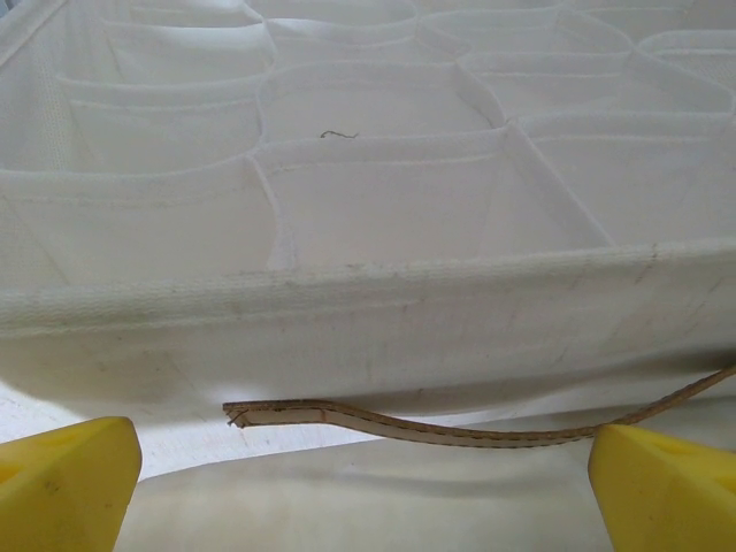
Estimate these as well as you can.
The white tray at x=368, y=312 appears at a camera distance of 7.8 centimetres.
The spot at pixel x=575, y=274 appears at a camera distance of 7.7 centimetres.
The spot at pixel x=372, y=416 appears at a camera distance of 11.1 centimetres.
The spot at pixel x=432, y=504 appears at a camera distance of 15.1 centimetres.
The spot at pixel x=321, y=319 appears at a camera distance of 7.8 centimetres.
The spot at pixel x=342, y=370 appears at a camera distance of 9.6 centimetres.
